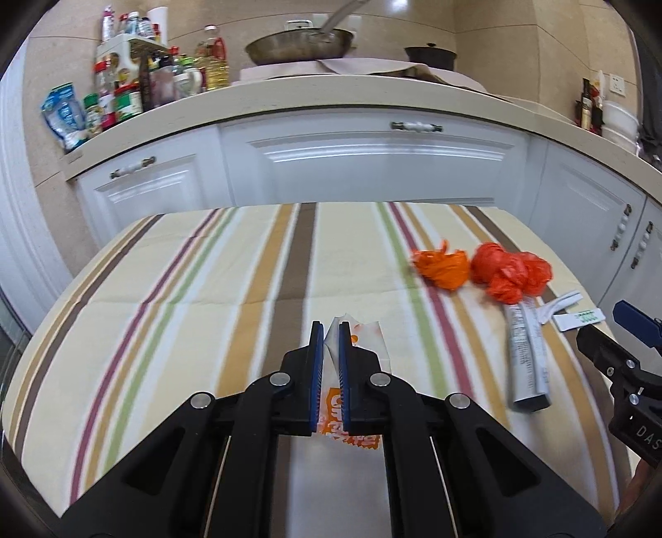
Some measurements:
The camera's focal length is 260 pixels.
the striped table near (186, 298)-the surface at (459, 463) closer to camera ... the surface at (459, 463)
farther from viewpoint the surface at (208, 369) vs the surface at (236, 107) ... the surface at (236, 107)
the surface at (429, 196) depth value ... 569 millimetres
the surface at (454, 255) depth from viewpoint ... 221 millimetres
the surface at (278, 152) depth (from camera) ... 454 millimetres
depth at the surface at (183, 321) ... 215 millimetres
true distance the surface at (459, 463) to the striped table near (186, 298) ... 272 millimetres
